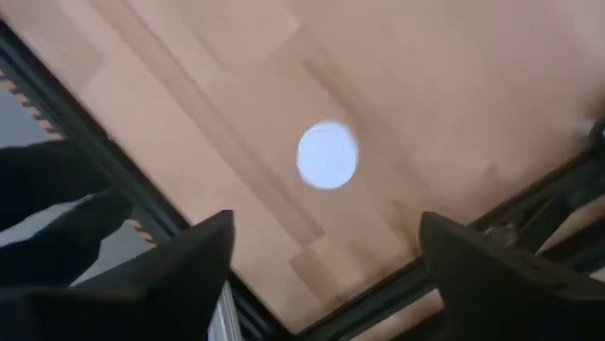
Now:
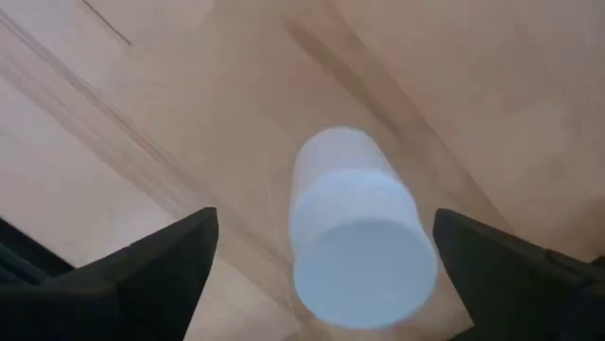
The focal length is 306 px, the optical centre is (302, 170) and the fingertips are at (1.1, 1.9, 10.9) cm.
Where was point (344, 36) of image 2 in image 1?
[335, 69]
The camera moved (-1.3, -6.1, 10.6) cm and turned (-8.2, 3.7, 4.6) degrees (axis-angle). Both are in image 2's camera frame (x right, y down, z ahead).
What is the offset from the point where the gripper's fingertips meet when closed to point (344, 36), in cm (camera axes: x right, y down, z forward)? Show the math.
In image 1: (335, 69)
Lens distortion: small
With the camera's turn undone = (335, 69) rotated by (8.2, -3.7, -4.6) degrees = (306, 17)
Parallax in x = 306 − 344 = -38 px
Pixels from centre = 306 − 302 = 4 px
Depth = (focal length × move right − pixels from centre × move ahead) / parallax = (306 × (-1.3) − 4 × 10.6) / (-38) = (-397.8 − 42.4) / (-38) = -440.2 / (-38) = 11.6 cm
Right of the camera = (x − centre x) × depth / focal length = (344 − 302) × 11.6 / 306 = 1.6 cm
Down from the camera = (y − centre y) × depth / focal length = (36 − 170) × 11.6 / 306 = -5.1 cm
From the fingertips = (right, down, depth) − fingertips = (1.6, -5.1, 11.6) − (1.1, 1.9, 10.9) = (0.5, -7.0, 0.7) cm
Would the fingertips close on that exact spot? no
